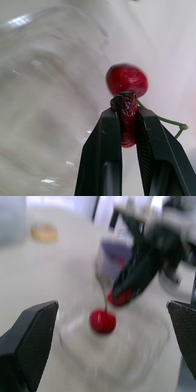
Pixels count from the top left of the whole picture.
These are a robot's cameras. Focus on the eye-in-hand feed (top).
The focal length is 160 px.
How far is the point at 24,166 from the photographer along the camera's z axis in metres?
0.17

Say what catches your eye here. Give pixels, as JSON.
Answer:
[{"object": "stem", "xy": [172, 121]}]

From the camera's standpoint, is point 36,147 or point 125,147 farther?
point 36,147

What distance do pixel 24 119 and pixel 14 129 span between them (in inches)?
0.51

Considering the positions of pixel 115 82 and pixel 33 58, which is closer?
pixel 115 82

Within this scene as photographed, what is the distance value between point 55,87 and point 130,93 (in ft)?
0.39

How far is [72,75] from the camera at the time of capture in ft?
0.66

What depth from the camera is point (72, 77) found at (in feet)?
0.66

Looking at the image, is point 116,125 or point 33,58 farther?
point 33,58

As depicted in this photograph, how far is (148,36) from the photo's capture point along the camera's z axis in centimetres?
29.0

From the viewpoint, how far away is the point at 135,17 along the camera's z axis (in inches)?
10.77

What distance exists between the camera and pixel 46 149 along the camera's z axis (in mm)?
179

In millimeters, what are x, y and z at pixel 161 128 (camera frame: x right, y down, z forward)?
(28, 14, 68)

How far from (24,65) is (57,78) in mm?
37

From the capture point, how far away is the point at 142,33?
0.918 feet

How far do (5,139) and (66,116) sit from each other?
0.06 m

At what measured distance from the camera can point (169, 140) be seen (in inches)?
2.48

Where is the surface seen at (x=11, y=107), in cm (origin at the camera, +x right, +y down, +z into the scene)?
(-8.4, 0.9, 16.3)
